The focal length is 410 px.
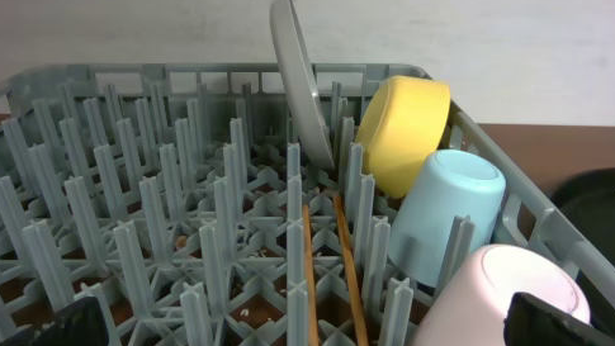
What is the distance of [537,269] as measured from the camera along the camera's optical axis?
0.678ft

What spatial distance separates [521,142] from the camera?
0.57 m

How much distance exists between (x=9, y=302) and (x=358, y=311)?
0.25 metres

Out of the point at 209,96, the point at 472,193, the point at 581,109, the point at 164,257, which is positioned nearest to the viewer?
the point at 472,193

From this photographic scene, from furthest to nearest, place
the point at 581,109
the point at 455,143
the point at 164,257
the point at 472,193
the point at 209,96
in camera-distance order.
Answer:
1. the point at 581,109
2. the point at 209,96
3. the point at 455,143
4. the point at 164,257
5. the point at 472,193

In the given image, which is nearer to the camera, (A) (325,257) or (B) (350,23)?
(A) (325,257)

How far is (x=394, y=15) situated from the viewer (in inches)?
21.83

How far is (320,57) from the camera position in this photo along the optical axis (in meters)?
0.58

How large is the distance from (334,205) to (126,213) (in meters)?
0.19

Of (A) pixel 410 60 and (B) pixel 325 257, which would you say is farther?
(A) pixel 410 60

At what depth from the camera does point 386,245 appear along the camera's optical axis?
260mm

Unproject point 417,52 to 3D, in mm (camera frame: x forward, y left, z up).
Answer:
(579, -156, 170)

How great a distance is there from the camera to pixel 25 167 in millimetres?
403

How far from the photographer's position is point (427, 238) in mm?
291

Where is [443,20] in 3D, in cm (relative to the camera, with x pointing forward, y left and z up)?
(55.6, -18.5, 20.7)

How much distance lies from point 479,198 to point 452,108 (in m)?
0.16

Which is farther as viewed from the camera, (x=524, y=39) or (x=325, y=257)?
(x=524, y=39)

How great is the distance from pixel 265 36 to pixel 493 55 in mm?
322

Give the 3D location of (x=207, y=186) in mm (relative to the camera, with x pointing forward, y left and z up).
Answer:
(430, 104, -15)

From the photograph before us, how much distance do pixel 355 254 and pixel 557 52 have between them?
45.9 centimetres

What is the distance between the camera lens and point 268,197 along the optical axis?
40.4 cm

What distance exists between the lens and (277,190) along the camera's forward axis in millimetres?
410

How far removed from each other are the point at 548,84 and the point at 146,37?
0.58 metres
